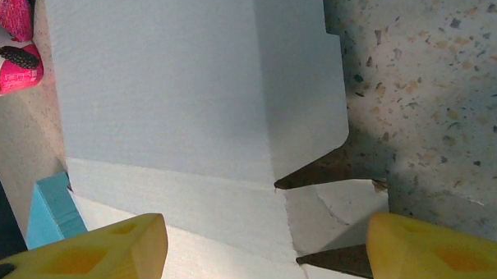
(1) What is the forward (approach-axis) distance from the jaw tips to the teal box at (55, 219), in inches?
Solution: 6.4
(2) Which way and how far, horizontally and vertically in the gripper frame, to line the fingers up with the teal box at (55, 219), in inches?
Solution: left: 8.0; down: 6.4
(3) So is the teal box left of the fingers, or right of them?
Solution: left
